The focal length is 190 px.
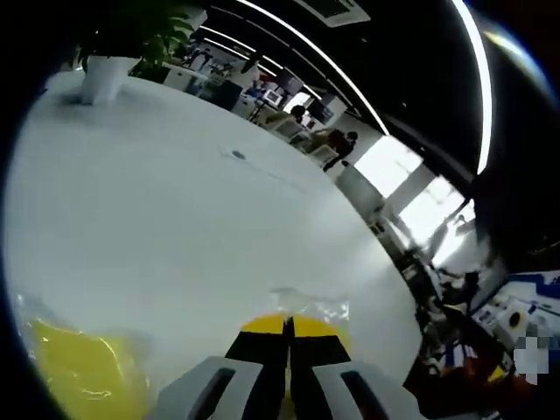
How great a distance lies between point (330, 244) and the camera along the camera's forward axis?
41.0 cm

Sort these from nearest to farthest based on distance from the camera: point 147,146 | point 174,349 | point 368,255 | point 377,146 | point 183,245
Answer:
1. point 174,349
2. point 183,245
3. point 147,146
4. point 368,255
5. point 377,146

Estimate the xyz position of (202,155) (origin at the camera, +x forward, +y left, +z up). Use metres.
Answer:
(0.318, 0.173, 0.145)

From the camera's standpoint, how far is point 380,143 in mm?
4908

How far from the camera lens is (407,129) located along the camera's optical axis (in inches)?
137.30

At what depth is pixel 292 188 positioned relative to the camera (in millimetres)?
506

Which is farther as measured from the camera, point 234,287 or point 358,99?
point 358,99

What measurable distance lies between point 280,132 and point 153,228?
2762 millimetres

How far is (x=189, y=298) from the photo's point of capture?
0.138 metres

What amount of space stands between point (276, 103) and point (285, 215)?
334.2cm

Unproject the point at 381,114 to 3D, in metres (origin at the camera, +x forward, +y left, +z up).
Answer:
(4.032, -2.571, 3.224)

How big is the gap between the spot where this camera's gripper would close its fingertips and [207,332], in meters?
0.076

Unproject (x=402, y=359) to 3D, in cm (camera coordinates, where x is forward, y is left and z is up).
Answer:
(26.3, -23.6, -27.5)

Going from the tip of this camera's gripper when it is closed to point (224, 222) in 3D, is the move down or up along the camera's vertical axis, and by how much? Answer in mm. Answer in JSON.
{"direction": "up", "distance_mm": 58}

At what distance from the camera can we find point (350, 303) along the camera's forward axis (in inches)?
11.61

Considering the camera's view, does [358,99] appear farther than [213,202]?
Yes

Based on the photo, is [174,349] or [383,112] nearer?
[174,349]

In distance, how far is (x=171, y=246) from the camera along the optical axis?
0.159 metres

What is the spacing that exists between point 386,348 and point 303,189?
0.483 meters

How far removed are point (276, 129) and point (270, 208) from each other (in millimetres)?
2539

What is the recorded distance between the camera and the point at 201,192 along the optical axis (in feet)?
0.804

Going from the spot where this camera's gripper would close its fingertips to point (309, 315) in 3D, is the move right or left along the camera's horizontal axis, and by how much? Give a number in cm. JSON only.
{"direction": "right", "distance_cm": 2.7}

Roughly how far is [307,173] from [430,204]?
4641 mm

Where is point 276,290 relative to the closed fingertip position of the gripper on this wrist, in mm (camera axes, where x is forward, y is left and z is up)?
(90, 13, -24)

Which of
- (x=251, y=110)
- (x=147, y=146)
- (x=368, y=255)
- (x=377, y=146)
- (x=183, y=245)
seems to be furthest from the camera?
(x=377, y=146)

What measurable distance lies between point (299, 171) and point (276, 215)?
15.96 inches

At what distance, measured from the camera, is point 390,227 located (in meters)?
2.007
